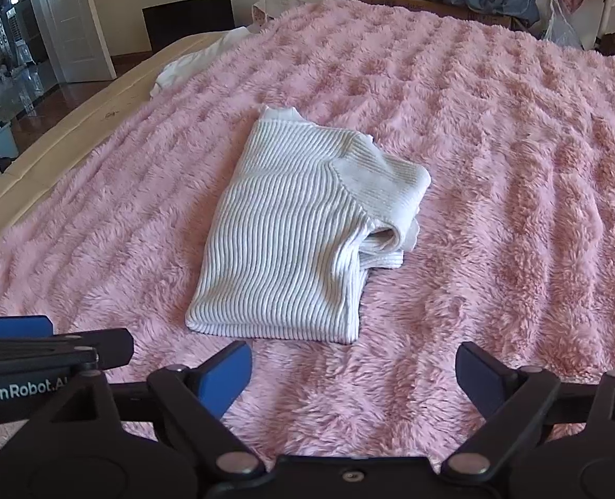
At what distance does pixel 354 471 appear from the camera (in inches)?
2.19

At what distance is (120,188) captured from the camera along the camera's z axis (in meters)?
0.50

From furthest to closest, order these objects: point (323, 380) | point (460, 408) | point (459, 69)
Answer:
point (459, 69)
point (323, 380)
point (460, 408)

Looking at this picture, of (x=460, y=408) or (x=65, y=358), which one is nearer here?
(x=65, y=358)

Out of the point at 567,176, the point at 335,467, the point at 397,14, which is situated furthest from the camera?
the point at 397,14

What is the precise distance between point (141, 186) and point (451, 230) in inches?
15.31

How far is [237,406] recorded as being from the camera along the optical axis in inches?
11.35

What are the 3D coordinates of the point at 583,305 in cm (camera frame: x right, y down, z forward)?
(25.3, 5.2, 29.4)

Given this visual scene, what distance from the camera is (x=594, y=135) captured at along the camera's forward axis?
448 millimetres

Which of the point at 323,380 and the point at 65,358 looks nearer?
the point at 65,358

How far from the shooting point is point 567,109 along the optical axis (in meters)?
0.49

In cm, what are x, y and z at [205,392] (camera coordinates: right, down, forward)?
(-2.8, 3.8, 9.8)

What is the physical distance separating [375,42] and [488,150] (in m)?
0.41

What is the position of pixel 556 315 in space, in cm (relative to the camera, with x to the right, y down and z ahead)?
(22.4, 6.0, 29.8)

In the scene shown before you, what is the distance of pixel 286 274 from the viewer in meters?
0.34

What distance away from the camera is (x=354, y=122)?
517 millimetres

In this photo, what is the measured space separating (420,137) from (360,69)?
0.24m

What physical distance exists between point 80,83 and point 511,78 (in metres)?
3.28

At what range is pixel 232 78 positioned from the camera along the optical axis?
2.118 feet

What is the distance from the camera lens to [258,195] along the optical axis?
1.276ft

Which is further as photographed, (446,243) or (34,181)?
(34,181)

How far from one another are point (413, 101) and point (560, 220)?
29.5 cm

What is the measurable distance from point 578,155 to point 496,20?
47.67 inches
